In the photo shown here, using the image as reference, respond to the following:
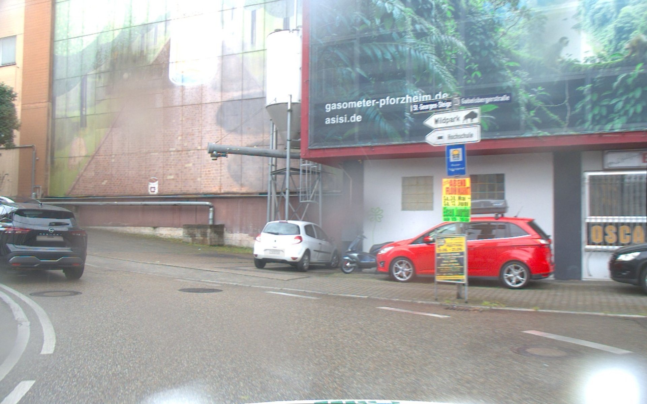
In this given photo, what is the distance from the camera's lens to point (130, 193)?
30683 mm

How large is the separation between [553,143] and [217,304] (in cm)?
953

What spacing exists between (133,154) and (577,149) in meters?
24.1

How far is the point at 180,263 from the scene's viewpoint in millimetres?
17171

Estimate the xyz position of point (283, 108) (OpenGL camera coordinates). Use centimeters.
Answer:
(-191, 367, -2316)

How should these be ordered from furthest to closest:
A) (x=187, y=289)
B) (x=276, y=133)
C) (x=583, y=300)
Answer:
(x=276, y=133) > (x=187, y=289) > (x=583, y=300)

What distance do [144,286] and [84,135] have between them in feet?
80.0

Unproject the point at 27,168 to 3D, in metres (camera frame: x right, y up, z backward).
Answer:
(-18.78, 1.80, -33.87)

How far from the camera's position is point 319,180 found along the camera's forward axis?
2443 cm

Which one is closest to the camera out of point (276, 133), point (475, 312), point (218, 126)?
point (475, 312)

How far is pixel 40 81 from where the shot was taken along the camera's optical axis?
3381 cm

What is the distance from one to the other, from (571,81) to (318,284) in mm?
7952

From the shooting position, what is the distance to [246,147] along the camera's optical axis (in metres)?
27.7

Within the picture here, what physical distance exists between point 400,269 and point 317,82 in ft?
20.0

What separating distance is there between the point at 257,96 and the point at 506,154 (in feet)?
50.8

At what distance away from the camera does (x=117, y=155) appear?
3121cm

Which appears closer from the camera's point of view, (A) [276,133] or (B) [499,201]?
(B) [499,201]

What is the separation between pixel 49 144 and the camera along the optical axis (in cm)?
3335

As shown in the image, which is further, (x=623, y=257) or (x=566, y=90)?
(x=566, y=90)

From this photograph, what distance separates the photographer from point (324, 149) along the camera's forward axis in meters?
16.4

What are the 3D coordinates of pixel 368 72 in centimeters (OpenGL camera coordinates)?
(117, 351, -1590)

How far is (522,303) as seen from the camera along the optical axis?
1050 centimetres

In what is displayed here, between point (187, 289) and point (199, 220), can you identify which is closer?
point (187, 289)
